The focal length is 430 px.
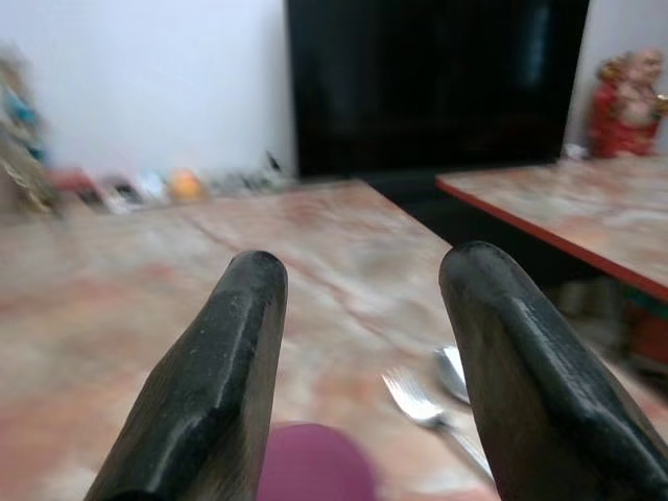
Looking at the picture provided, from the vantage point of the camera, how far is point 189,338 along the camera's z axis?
6.7 centimetres

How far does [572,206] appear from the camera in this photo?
0.790 m

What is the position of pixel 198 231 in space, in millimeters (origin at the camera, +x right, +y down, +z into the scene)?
(-229, -23, 721)

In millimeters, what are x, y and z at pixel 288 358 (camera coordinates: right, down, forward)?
(-41, 103, 382)

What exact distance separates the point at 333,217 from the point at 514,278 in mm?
675

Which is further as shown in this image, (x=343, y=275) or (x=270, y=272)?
(x=343, y=275)

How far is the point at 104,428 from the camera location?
31.6 centimetres

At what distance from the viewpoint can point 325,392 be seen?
1.112ft

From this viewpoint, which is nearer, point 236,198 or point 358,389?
point 358,389

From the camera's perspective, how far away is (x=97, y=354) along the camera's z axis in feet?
1.318

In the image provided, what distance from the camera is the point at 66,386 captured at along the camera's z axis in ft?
1.188

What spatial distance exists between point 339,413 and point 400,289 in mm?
202

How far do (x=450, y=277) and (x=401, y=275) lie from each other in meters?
0.433

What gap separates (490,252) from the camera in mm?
94

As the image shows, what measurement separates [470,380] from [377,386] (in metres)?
0.269

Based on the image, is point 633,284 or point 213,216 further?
point 213,216

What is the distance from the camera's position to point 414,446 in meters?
0.287

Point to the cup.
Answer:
(314,463)
